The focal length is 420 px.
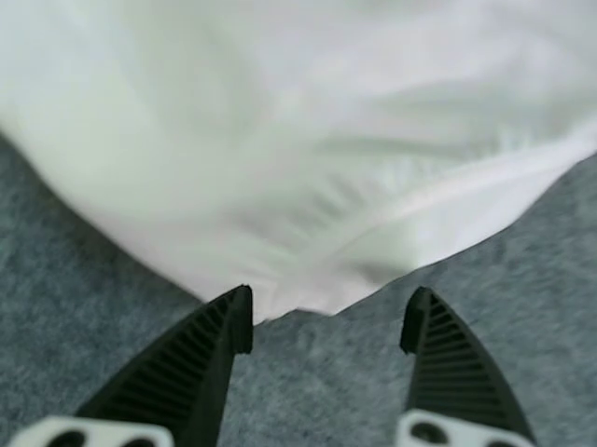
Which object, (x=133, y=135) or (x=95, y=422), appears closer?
(x=95, y=422)

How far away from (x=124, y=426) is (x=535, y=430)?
0.16 meters

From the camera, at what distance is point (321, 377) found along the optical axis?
169 mm

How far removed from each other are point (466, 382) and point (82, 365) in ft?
0.49

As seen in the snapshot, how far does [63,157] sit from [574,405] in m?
0.23

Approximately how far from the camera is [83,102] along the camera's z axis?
0.17m

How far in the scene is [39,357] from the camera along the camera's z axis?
17.4cm

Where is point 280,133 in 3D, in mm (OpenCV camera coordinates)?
(-4, -33, 164)

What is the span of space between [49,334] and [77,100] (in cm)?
9.7

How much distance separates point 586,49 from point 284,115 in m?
0.12

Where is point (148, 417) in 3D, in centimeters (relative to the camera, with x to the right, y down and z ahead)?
(-2.7, 3.7, 8.0)

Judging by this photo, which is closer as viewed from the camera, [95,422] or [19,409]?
[95,422]

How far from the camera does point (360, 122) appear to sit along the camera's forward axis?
0.540ft

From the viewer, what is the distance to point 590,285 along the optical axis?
6.61 inches

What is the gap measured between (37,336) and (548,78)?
0.754ft

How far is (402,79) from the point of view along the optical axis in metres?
0.17

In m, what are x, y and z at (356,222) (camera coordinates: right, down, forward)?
(0.025, 0.001, 0.160)

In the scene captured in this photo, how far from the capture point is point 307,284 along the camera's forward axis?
0.16 m

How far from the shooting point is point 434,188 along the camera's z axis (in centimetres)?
16.2

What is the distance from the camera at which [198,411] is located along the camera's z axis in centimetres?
8.6
